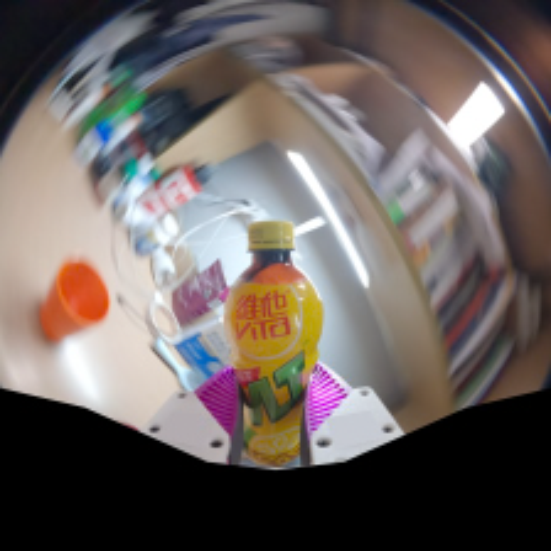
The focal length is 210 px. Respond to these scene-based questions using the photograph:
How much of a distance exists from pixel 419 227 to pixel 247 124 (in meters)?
0.516

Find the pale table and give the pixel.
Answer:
(62, 210)

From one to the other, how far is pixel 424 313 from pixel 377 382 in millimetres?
453

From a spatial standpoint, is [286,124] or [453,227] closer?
[453,227]

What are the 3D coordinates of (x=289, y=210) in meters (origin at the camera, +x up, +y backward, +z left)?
(0.215, -0.700, -0.041)

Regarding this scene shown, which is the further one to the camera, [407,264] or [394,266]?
[394,266]

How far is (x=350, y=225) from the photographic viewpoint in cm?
37.6

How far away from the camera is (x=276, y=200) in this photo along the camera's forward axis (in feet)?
2.316

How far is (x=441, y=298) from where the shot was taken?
1.084 feet

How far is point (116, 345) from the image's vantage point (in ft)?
0.794

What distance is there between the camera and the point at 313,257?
0.679 metres

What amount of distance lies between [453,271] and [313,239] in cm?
44.7

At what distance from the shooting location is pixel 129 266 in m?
0.370

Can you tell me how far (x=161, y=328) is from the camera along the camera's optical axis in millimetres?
387

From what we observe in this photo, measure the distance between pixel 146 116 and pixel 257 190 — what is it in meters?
0.486

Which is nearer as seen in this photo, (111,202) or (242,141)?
(111,202)

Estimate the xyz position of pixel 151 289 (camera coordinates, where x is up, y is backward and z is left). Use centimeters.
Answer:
(-3.3, -42.5, 28.3)

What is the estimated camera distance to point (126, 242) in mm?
392
